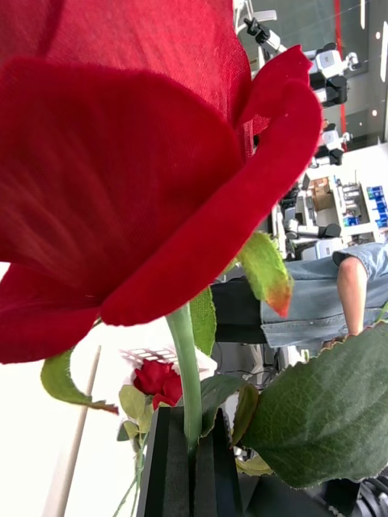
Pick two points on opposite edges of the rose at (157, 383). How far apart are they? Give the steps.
Real size: about 6.6 cm
Opposite edges: (146, 393), (173, 370)
Apparent size = sqrt((173 - 146)^2 + (393 - 370)^2) = 35 px
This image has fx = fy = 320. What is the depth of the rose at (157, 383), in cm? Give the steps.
Distance from the camera = focal length * real size / apparent size = 320 * 6.6 / 35 = 60.3 cm
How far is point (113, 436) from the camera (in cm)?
53.3
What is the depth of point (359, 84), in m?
3.575
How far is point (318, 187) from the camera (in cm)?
363.4
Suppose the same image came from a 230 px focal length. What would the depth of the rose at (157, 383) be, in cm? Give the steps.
Distance from the camera = focal length * real size / apparent size = 230 * 6.6 / 35 = 43.4 cm
